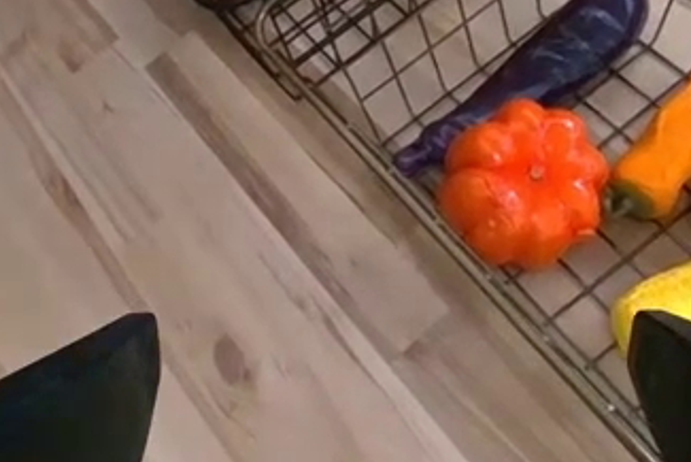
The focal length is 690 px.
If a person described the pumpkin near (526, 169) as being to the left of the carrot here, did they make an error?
no
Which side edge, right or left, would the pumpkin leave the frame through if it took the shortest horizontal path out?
right
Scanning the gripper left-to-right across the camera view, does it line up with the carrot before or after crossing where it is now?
after
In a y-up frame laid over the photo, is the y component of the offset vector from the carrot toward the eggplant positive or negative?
positive
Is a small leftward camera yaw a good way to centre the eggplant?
no
